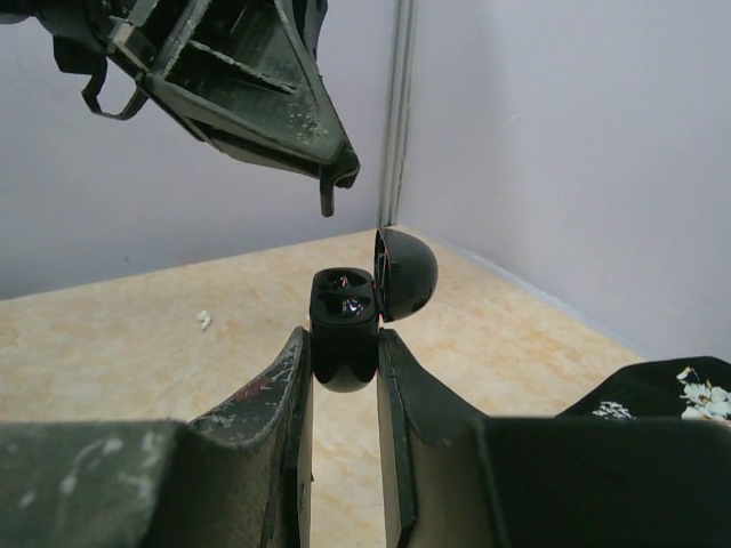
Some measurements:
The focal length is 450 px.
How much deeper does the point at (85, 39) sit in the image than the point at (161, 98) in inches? approx. 1.7 in
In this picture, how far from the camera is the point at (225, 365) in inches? approx. 19.9 in
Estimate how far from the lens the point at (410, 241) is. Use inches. approx. 5.3 in
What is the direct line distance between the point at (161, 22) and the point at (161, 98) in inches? approx. 1.2 in
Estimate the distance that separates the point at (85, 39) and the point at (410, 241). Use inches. approx. 8.7 in
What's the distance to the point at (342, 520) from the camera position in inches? approx. 13.8 in
